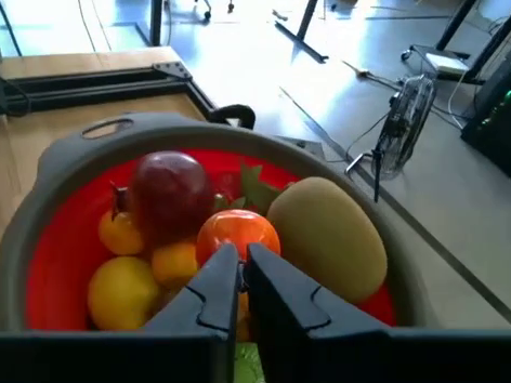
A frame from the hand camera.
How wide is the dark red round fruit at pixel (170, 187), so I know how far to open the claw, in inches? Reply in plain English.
For the dark red round fruit at pixel (170, 187), the width is 1.7 in.
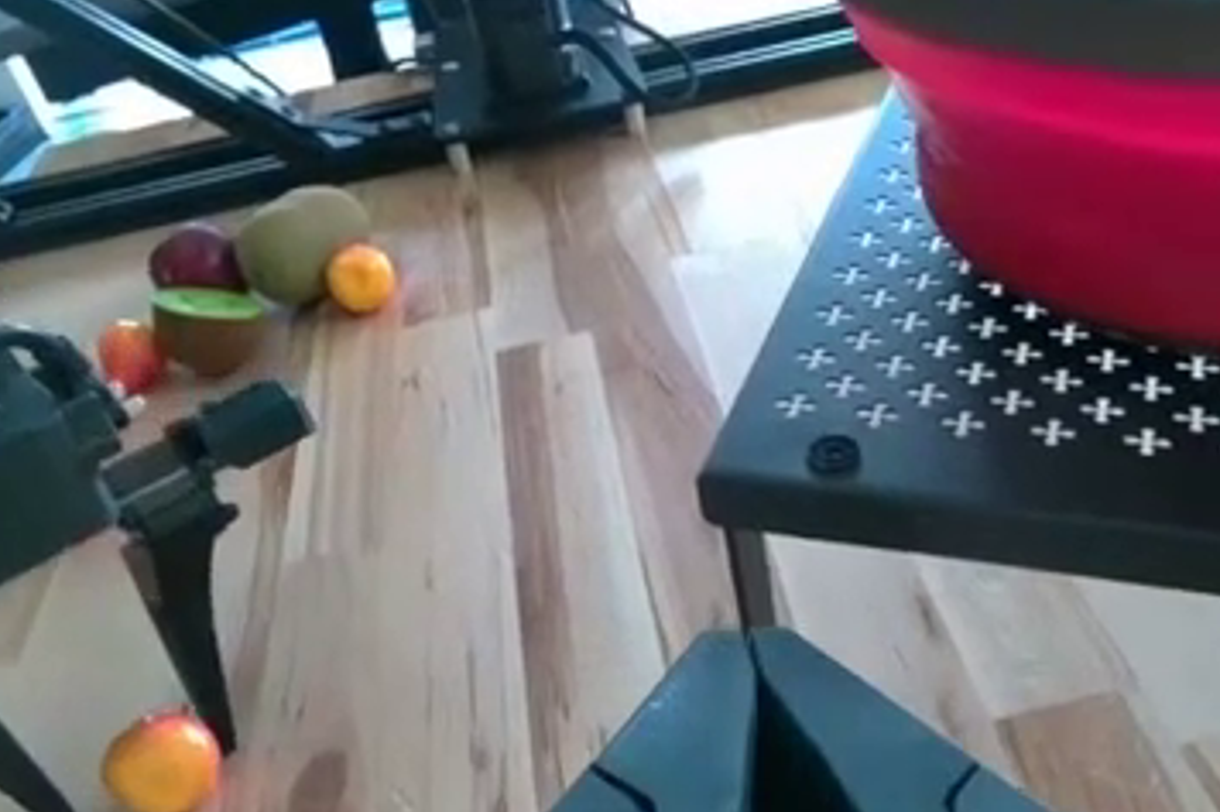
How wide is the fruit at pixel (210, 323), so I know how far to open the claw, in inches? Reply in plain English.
For the fruit at pixel (210, 323), the width is 1.8 in.
